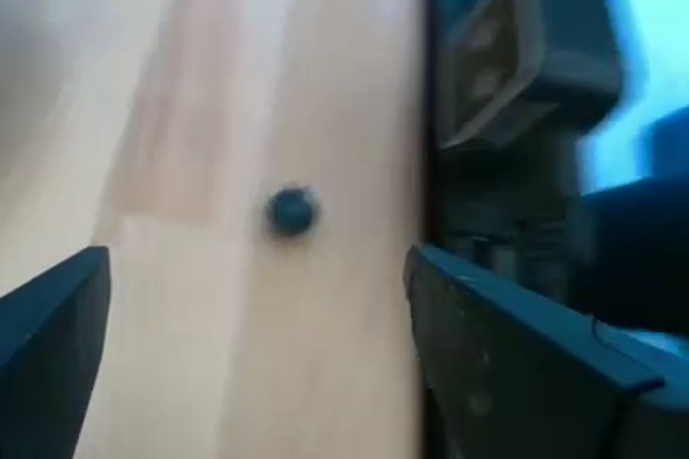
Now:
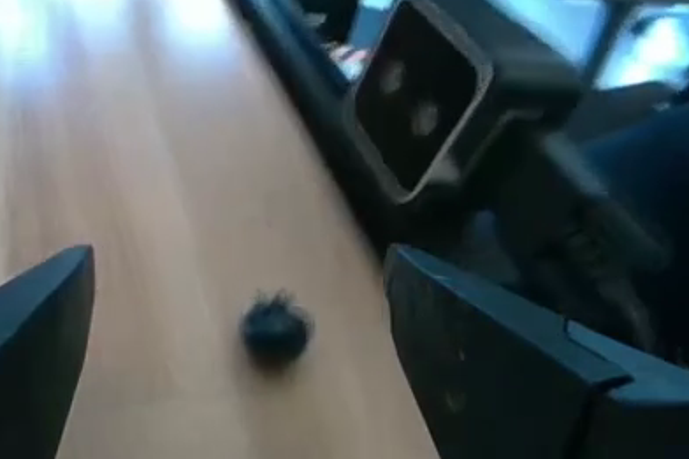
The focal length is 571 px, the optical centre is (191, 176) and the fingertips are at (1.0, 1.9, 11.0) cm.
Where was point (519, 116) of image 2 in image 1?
[553, 108]
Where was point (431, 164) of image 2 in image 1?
[467, 124]
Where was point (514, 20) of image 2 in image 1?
[611, 14]
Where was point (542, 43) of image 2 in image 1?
[613, 45]
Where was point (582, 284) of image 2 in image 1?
[532, 257]
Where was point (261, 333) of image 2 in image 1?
[279, 211]
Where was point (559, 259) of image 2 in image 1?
[522, 233]
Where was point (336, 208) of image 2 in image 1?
[405, 128]
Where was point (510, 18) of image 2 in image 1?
[609, 12]
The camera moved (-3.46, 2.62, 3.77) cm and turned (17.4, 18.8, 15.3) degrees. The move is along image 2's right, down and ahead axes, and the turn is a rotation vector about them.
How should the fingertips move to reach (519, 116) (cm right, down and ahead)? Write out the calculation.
In image 1: (553, 108)
Lens distortion: small
Without the rotation = (553, 108) rotated by (-17.4, -18.8, -15.3) degrees = (324, 222)
Shift in x = 324 - 519 = -195 px
Pixels from centre = 324 - 191 = 133 px
Depth = (focal length × move right - pixels from centre × move ahead) / shift = (571 × (-3.46) - 133 × 3.77) / (-195) = (-1975.66 - 501.41) / (-195) = -2477.07 / (-195) = 12.7 cm
Right of the camera = (x - centre x) × depth / focal length = (519 - 191) × 12.7 / 571 = 7.3 cm
Down from the camera = (y - centre y) × depth / focal length = (116 - 176) × 12.7 / 571 = -1.3 cm
From the fingertips = (right, down, depth) - fingertips = (7.3, -1.3, 12.7) - (1.0, 1.9, 11.0) = (6.3, -3.2, 1.7) cm
Is that point where the fingertips would close? no
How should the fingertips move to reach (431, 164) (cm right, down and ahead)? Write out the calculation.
In image 1: (467, 124)
Lens distortion: small
Without the rotation = (467, 124) rotated by (-17.4, -18.8, -15.3) degrees = (264, 254)
Shift in x = 264 - 431 = -167 px
Pixels from centre = 264 - 191 = 73 px
Depth = (focal length × move right - pixels from centre × move ahead) / shift = (571 × (-3.46) - 73 × 3.77) / (-167) = (-1975.66 - 275.21) / (-167) = -2250.87 / (-167) = 13.5 cm
Right of the camera = (x - centre x) × depth / focal length = (431 - 191) × 13.5 / 571 = 5.7 cm
Down from the camera = (y - centre y) × depth / focal length = (164 - 176) × 13.5 / 571 = -0.3 cm
From the fingertips = (right, down, depth) - fingertips = (5.7, -0.3, 13.5) - (1.0, 1.9, 11.0) = (4.7, -2.2, 2.5) cm
Is that point where the fingertips would close? no
